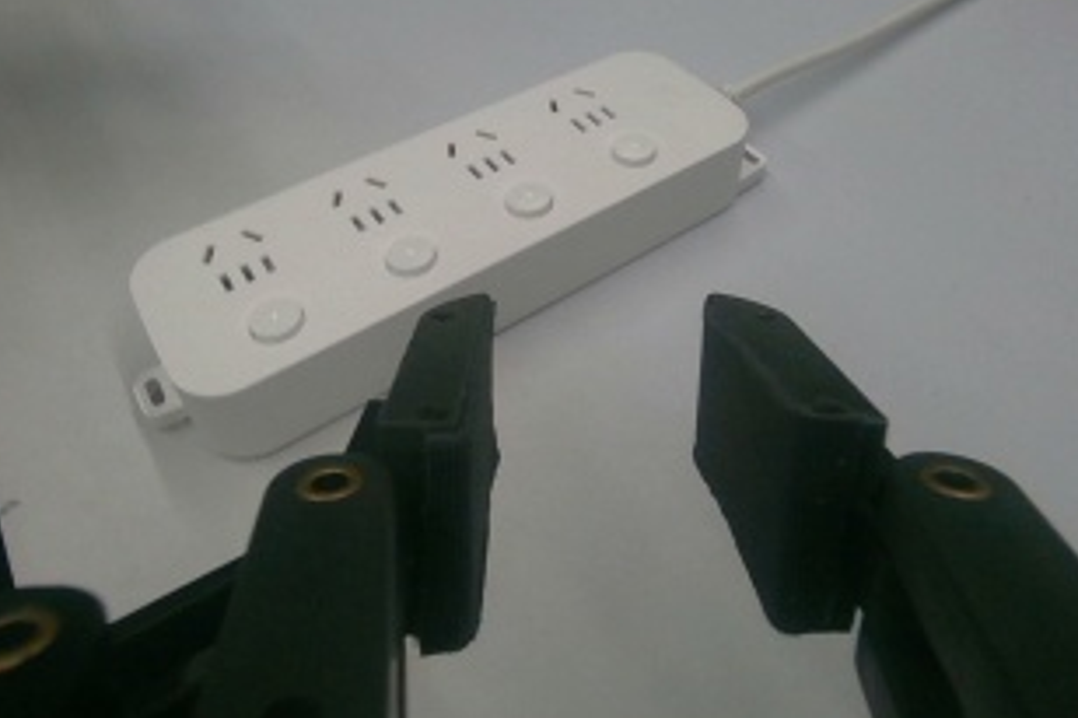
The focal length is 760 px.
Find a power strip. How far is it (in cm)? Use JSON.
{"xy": [509, 204], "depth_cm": 23.7}
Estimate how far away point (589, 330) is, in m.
0.246
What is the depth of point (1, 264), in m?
0.268
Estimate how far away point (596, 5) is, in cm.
37.3
